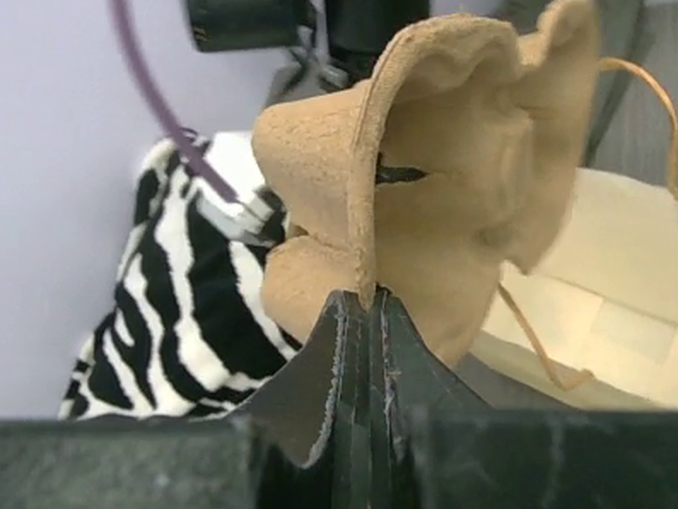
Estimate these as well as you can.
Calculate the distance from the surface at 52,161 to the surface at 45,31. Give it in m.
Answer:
0.144 metres
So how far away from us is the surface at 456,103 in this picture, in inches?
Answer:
7.1 inches
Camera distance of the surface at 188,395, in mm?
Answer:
633 millimetres
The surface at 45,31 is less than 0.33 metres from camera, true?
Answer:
no
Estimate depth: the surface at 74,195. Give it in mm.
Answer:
791 millimetres
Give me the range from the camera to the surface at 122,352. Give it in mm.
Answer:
725 millimetres
